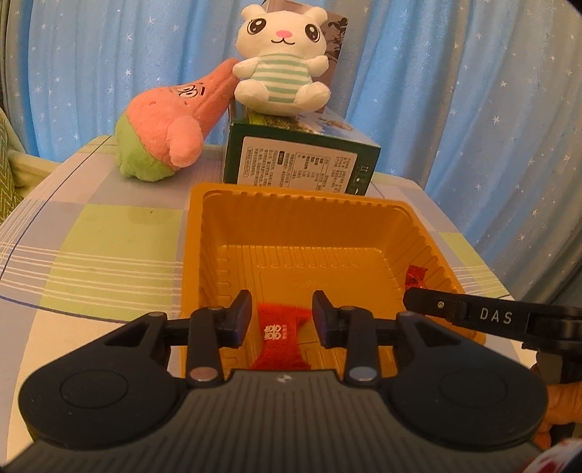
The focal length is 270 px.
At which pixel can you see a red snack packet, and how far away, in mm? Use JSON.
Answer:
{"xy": [280, 335], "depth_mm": 218}

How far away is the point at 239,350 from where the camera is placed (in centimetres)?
21.5

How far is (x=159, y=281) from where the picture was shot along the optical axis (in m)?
0.250

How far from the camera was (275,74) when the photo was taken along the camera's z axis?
29.4 centimetres

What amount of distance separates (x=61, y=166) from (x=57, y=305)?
1.026ft

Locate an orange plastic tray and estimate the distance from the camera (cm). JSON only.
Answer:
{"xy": [291, 218], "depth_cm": 30.3}

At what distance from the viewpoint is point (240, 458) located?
1.36 inches

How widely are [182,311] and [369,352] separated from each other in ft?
0.439

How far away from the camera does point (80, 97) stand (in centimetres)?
64.4

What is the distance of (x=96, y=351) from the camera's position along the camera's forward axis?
58mm

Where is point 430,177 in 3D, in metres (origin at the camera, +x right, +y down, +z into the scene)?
(0.428, -0.153, 0.702)

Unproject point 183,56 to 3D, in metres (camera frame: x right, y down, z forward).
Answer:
(-0.259, -0.445, 0.561)

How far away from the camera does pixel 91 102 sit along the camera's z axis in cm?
65.1

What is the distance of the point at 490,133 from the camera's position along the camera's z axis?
0.568m

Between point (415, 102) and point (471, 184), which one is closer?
point (415, 102)

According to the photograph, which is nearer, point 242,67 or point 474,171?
point 242,67

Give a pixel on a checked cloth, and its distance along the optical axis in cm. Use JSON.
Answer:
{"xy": [91, 255], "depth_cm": 24.6}

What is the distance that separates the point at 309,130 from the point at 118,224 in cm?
26.5

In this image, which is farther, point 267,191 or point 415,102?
point 415,102

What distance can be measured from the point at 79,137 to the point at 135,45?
0.461 metres

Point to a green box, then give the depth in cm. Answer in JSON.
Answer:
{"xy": [298, 164], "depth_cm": 33.8}

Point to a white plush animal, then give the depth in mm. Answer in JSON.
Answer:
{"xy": [280, 66], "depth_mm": 292}
